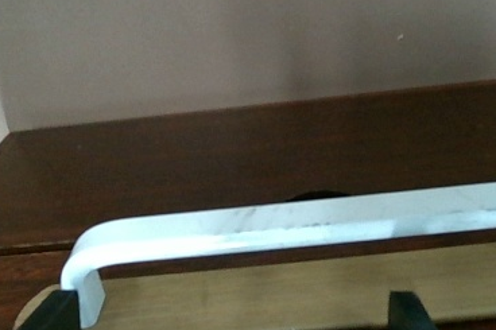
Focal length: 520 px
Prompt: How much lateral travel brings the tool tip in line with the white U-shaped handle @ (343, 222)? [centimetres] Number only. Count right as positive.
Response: 3.2

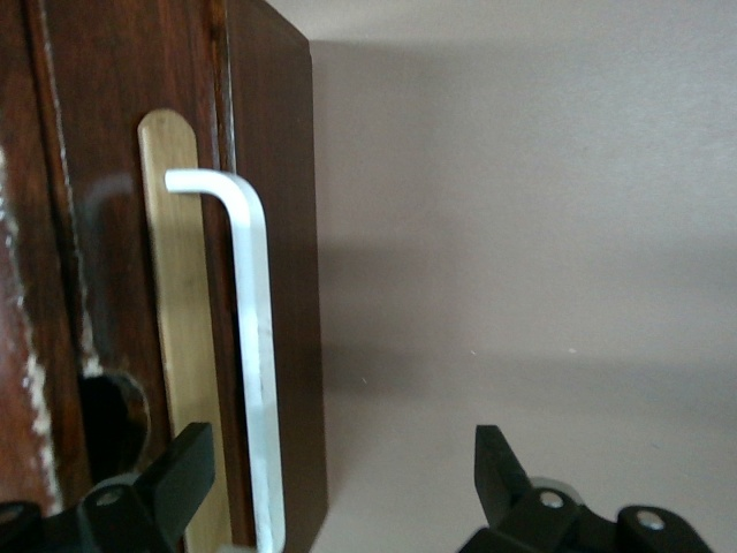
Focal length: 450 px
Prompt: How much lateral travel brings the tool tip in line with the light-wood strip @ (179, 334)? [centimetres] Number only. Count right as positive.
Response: -5.9

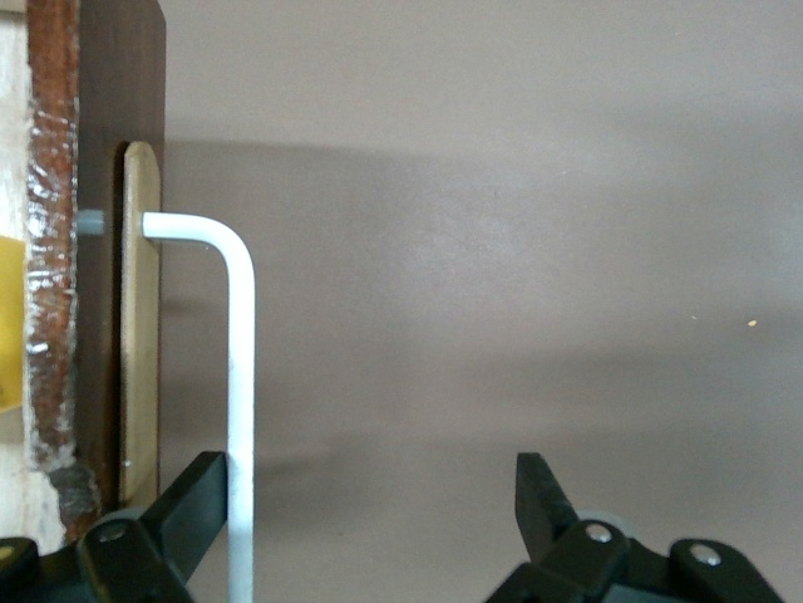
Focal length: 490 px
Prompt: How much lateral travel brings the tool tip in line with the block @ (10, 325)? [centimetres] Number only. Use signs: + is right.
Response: -10.0

